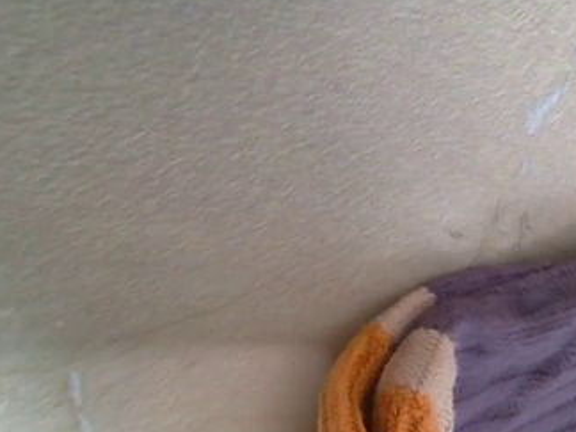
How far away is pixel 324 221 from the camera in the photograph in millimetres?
96

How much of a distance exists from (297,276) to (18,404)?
0.040 m

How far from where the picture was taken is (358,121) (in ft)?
0.291

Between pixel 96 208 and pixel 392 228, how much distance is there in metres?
0.044

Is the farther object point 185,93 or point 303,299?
point 303,299

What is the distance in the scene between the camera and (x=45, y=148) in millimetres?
73

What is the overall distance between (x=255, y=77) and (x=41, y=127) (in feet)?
0.074

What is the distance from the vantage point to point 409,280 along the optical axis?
11.3 centimetres

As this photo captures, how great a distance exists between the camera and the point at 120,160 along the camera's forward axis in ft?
0.254

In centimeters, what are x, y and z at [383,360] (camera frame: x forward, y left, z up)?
(10.6, -1.5, -2.3)

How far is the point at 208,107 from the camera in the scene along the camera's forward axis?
0.078m

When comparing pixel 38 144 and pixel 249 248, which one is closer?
pixel 38 144

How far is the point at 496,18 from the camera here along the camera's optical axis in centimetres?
8.9

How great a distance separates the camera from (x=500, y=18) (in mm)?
89

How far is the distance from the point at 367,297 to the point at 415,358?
13 millimetres

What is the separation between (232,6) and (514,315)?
0.072 m

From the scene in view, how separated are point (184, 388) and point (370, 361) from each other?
0.029m

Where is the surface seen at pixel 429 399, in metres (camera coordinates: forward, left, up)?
(0.097, -0.020, -0.027)

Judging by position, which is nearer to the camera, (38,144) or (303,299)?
(38,144)

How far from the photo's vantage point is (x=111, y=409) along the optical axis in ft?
0.327

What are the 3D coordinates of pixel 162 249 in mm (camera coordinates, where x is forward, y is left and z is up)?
(87, 15, -4)
